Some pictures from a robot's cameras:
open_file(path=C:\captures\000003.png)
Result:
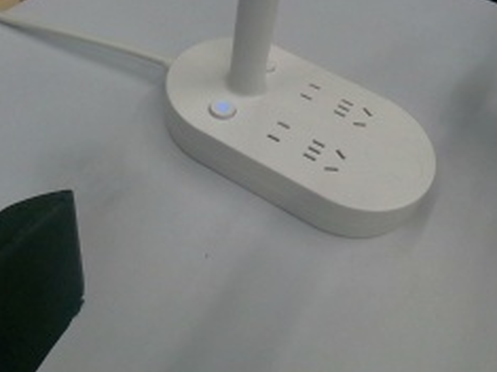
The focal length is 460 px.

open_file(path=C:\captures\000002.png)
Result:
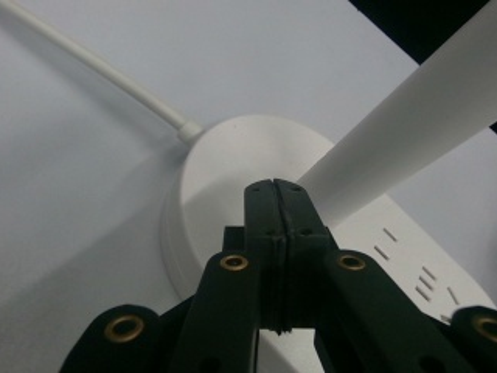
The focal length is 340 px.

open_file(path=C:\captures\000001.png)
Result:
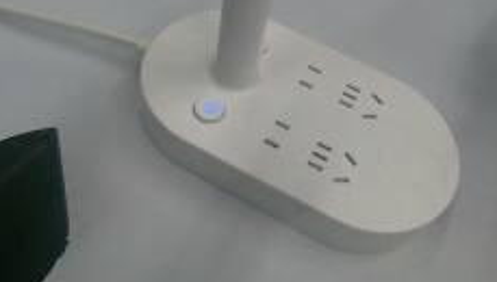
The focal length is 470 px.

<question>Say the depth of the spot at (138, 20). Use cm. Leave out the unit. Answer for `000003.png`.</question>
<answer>37</answer>
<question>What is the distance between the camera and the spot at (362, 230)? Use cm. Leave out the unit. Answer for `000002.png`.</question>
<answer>15</answer>
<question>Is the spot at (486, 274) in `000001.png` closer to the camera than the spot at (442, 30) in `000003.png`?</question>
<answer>yes</answer>
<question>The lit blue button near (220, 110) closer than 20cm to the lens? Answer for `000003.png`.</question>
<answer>no</answer>
